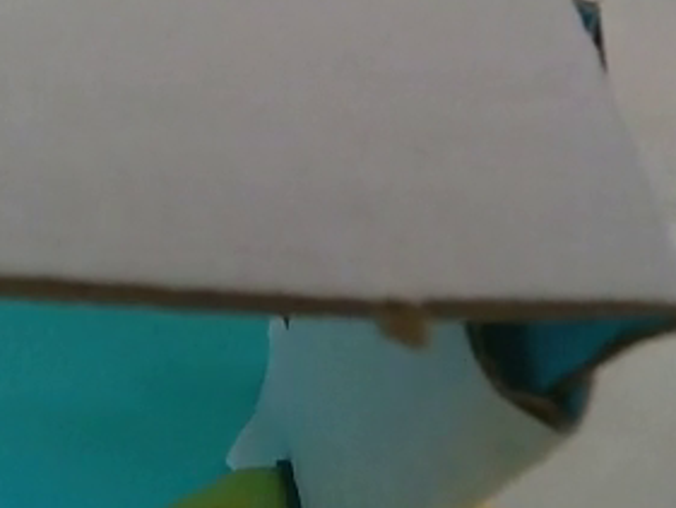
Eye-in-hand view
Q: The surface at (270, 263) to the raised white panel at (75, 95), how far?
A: about 1.4 cm
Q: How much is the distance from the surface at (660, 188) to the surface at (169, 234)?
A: about 19.0 cm
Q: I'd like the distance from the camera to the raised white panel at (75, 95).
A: about 4.7 cm
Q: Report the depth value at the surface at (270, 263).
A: about 4.3 cm
